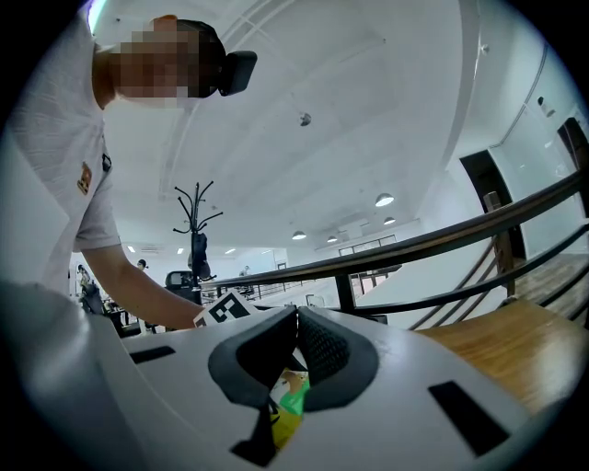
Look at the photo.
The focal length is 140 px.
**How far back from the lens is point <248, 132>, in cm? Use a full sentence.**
The camera is separated from point <248, 132> by 265.6 cm.

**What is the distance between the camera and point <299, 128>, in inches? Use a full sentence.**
The distance from the camera to point <299, 128> is 110.2 in.

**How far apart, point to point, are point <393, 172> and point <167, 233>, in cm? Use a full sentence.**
The vector from point <393, 172> to point <167, 233> has a length of 1048.7 cm.

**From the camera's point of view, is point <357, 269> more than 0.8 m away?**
No.

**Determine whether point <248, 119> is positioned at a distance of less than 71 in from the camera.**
No.

